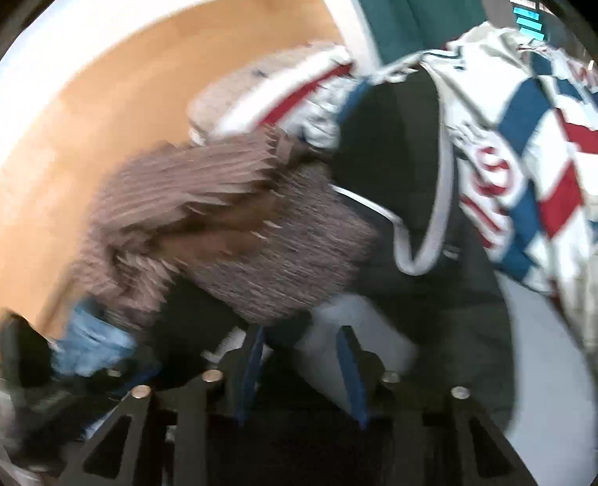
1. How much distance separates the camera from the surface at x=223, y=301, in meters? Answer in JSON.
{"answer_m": 0.218}
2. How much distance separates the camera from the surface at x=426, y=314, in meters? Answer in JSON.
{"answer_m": 0.185}
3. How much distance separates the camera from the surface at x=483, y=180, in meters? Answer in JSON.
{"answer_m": 0.168}
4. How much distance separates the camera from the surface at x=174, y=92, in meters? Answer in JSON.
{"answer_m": 0.401}
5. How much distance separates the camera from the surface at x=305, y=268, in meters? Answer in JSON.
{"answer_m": 0.231}
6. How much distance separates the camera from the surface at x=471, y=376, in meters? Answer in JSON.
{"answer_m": 0.139}
